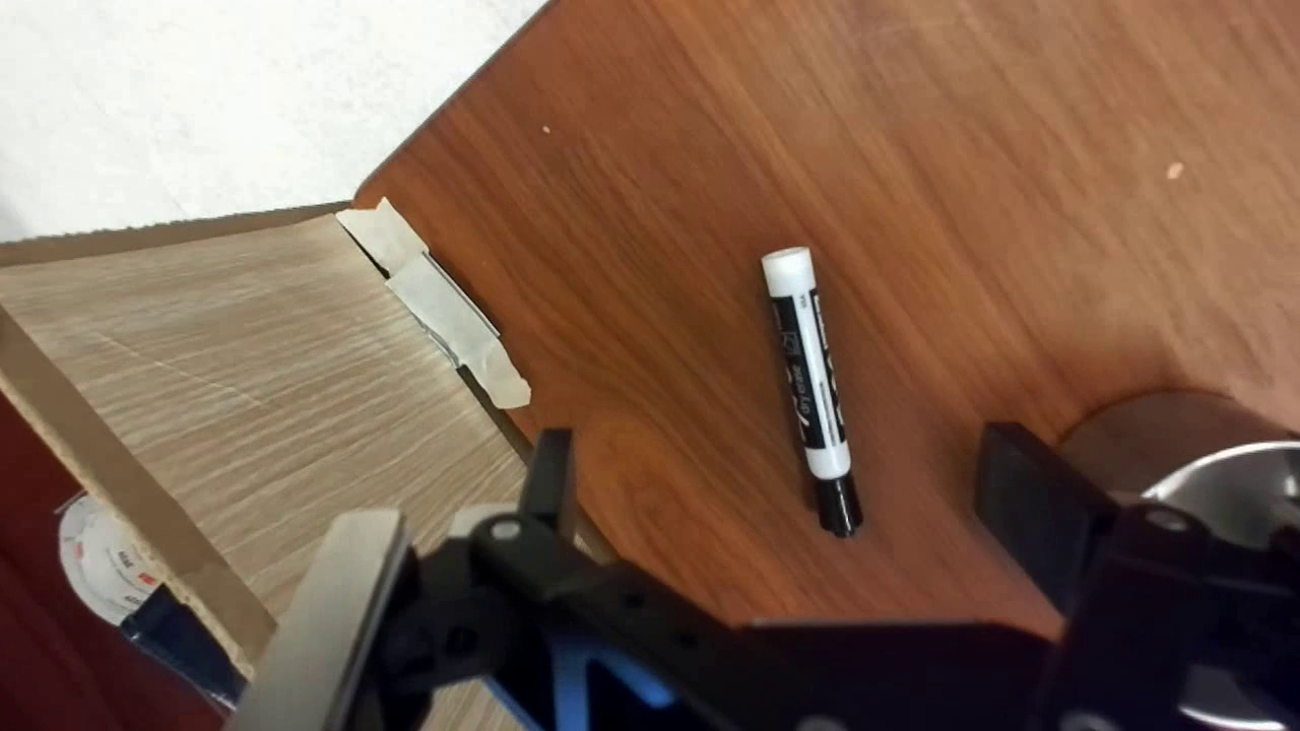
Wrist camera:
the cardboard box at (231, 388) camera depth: 246 mm
